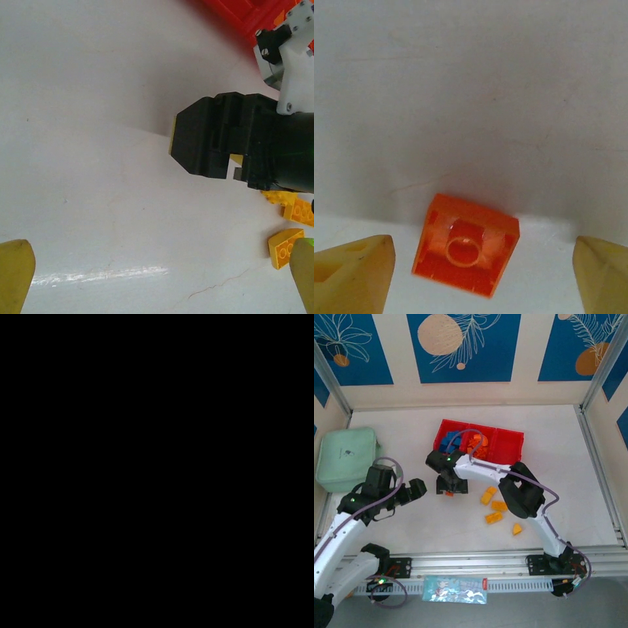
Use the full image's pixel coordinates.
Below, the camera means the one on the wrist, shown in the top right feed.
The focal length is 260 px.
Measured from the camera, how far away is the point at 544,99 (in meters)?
0.081

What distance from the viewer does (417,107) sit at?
88mm

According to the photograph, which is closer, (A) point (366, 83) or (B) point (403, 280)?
(A) point (366, 83)

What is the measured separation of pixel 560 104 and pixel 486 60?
0.089ft

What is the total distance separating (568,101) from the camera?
0.264 ft

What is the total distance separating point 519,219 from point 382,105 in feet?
0.211

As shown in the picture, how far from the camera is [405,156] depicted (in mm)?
95

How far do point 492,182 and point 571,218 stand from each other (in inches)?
1.29

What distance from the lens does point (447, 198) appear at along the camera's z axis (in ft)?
0.299

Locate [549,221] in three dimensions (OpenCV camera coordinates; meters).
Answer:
(0.030, 0.024, 0.096)

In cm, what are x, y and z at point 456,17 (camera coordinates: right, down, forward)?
(-0.4, -4.2, 7.7)

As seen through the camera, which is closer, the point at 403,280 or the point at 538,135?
the point at 538,135

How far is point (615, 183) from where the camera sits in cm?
8.8

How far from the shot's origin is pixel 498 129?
0.284 feet

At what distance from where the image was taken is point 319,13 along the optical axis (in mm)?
81

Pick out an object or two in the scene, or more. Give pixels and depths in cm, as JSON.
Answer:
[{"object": "white table", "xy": [483, 98], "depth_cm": 8.4}, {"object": "small orange brick", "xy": [466, 254], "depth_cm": 9.4}]

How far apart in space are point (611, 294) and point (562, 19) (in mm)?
78
